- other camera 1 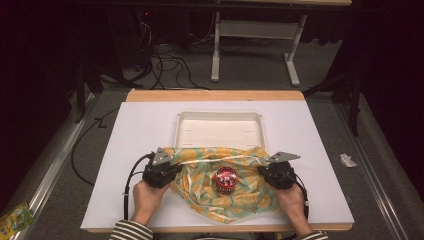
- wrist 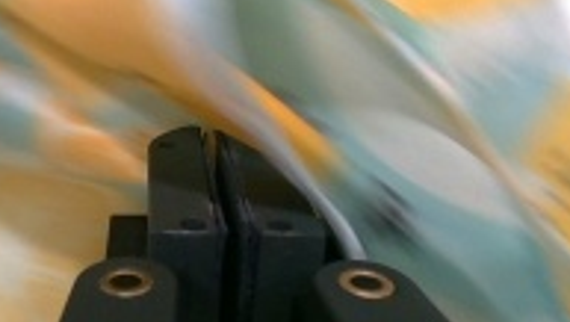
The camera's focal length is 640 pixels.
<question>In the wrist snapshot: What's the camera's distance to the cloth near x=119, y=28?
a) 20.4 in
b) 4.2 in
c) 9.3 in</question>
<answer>b)</answer>
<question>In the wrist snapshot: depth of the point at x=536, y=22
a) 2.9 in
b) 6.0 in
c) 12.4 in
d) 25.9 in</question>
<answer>b)</answer>
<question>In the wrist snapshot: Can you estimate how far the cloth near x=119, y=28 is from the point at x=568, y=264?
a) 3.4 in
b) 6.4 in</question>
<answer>a)</answer>
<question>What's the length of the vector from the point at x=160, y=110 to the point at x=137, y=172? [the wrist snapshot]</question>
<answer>0.5 in</answer>
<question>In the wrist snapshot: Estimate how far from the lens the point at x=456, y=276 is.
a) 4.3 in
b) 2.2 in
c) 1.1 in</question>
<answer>a)</answer>
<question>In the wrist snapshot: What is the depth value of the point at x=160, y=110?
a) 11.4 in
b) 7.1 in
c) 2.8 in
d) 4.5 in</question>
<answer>d)</answer>
